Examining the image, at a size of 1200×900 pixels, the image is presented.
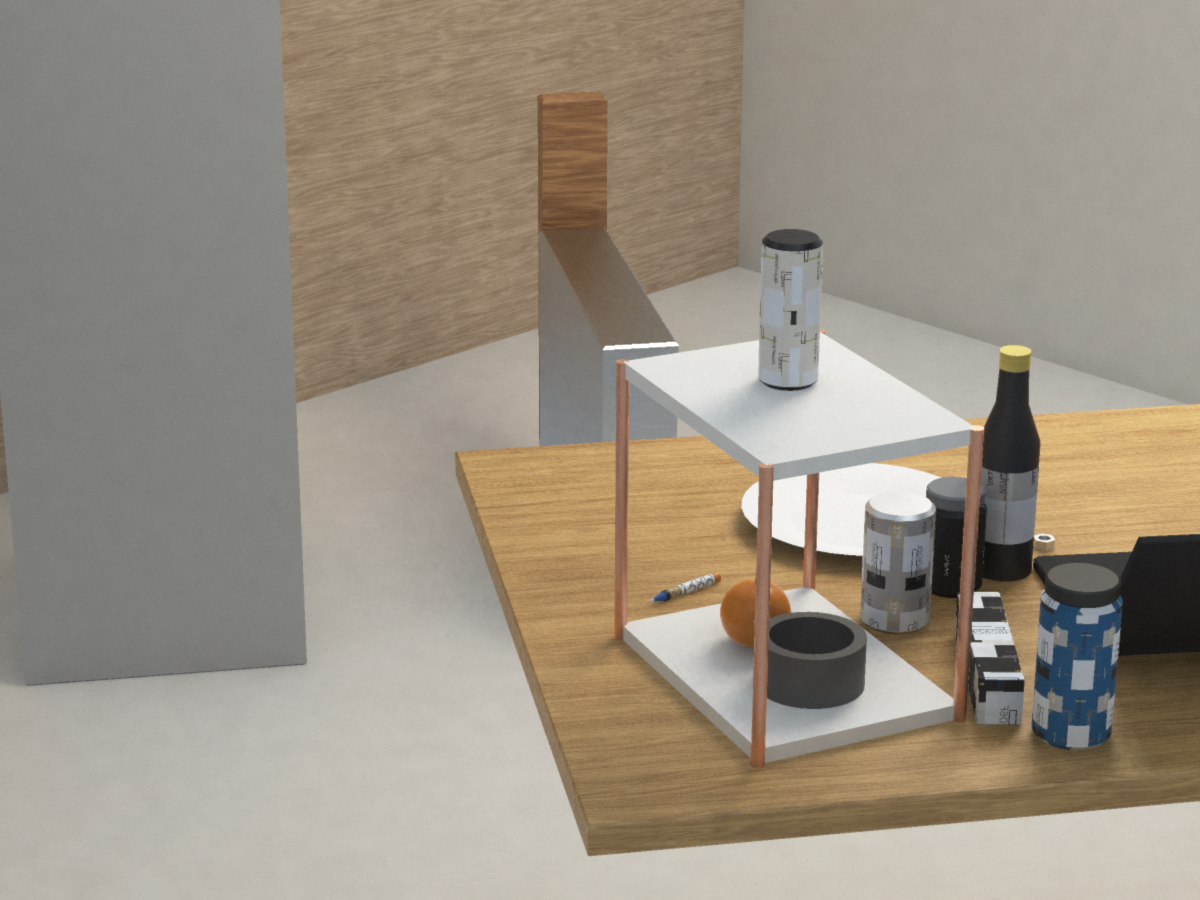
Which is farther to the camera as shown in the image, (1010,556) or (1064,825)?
(1064,825)

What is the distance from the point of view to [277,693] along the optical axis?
4077 mm

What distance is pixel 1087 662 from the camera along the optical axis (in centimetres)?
226.4

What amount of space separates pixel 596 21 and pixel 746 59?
475 mm

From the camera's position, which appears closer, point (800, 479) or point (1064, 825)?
point (800, 479)

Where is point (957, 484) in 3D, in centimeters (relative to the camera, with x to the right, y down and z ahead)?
(34.6, 3.3, 257.9)

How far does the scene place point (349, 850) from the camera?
364.2 centimetres

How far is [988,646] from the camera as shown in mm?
2388

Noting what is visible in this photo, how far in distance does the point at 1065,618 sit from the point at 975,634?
16.8cm

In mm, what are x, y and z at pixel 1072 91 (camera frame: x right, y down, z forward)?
(932, -707, 5253)

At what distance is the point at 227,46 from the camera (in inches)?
149.04

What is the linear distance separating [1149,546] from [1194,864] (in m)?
1.425

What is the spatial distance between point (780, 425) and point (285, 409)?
1855 millimetres

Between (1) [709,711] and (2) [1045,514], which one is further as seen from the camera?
(2) [1045,514]

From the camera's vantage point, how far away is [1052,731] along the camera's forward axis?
7.536 feet

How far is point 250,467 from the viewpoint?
4.027m

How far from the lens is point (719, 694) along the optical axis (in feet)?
7.759
